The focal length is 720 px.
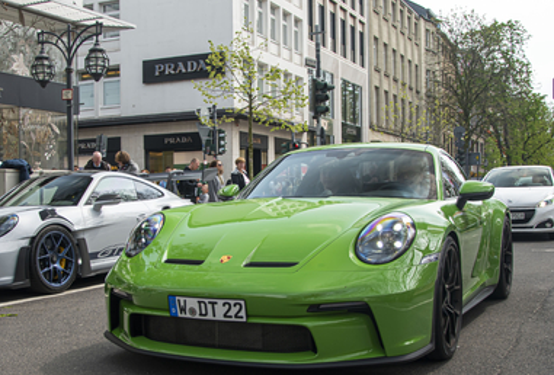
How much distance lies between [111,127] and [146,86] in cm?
289

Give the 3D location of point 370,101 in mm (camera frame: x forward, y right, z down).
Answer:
(56229, 7109, -6601)

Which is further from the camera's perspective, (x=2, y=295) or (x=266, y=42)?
(x=266, y=42)

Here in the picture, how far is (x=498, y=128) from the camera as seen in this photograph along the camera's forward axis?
6194 cm

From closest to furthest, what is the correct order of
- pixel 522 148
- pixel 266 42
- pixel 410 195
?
pixel 410 195 < pixel 266 42 < pixel 522 148

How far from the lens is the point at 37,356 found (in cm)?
427

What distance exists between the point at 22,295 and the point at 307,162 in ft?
11.5

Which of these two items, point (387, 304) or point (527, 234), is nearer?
point (387, 304)

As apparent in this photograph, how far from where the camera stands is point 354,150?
211 inches

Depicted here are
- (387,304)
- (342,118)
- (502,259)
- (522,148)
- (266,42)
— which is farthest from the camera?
(522,148)

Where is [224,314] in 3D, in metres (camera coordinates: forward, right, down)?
(3.47, -0.26, 0.62)

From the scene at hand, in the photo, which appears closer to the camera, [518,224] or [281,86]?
[518,224]

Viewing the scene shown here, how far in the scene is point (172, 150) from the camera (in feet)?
121

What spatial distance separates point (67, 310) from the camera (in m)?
6.03

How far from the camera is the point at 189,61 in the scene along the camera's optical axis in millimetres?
36575

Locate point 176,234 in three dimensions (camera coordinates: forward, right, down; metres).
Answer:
(4.15, -0.58, 0.27)

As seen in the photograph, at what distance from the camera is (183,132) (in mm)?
36320

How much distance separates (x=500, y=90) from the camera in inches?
2164

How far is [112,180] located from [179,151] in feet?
93.4

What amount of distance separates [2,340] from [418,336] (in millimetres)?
2840

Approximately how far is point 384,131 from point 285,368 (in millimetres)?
56645

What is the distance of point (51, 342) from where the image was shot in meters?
4.70

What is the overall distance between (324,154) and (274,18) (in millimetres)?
37000
